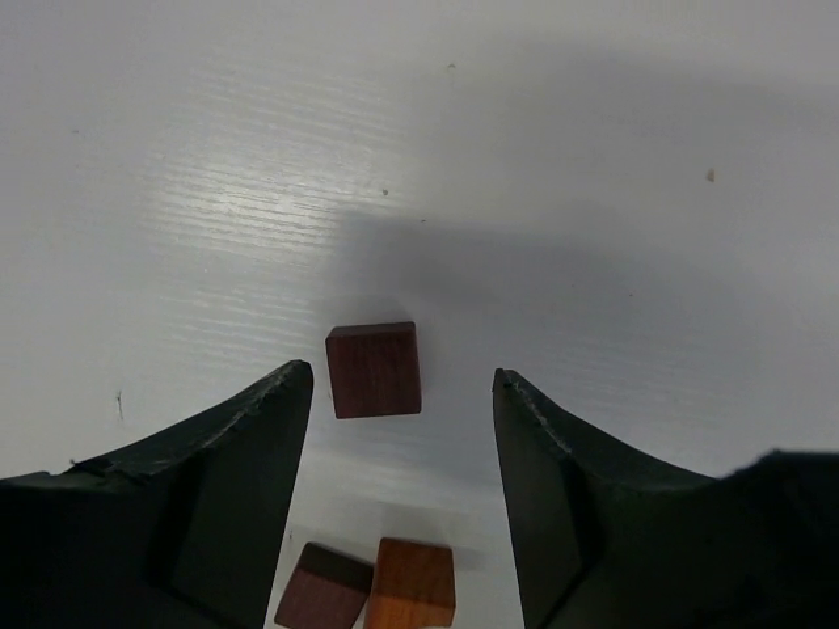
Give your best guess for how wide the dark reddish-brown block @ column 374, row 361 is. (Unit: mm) About 30 millimetres
